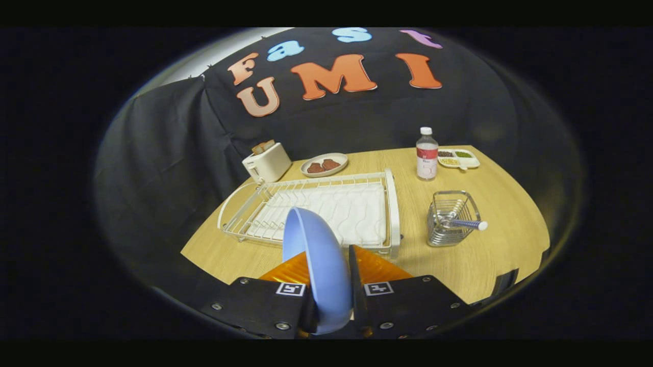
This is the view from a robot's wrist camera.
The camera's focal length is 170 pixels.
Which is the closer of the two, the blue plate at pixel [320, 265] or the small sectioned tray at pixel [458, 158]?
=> blue plate
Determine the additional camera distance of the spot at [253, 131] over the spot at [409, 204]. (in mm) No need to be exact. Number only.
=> 444
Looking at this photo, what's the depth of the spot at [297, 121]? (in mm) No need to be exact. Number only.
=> 731
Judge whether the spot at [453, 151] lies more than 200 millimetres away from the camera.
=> Yes
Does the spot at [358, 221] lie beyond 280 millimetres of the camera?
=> Yes
